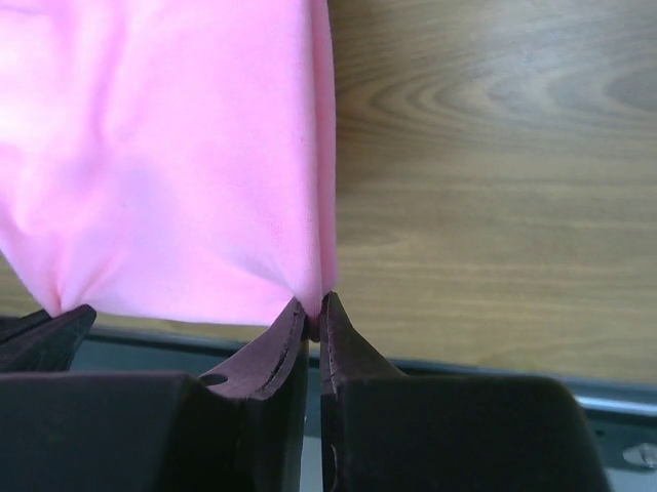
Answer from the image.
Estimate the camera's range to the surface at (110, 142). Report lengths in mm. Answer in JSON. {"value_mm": 202}
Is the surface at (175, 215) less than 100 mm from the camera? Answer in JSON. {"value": false}
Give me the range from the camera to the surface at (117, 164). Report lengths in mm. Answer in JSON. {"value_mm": 208}
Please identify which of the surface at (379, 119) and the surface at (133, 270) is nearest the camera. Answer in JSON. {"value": "surface at (379, 119)"}
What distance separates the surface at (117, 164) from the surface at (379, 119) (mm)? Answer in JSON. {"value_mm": 136}
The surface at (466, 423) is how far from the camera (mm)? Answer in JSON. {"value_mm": 31}
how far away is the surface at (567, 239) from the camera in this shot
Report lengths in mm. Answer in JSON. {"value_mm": 193}
